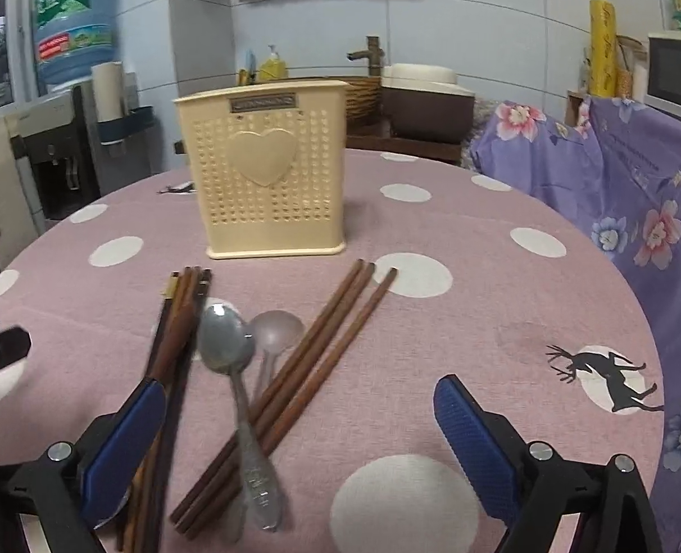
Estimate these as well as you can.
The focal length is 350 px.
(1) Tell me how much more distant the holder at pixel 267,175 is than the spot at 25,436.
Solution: Depth difference is 0.141 meters.
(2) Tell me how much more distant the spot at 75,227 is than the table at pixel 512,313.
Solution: Depth difference is 0.143 meters.
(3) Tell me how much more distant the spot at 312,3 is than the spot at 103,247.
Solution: Depth difference is 0.617 meters.
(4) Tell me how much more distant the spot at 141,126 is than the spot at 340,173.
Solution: Depth difference is 0.520 meters.
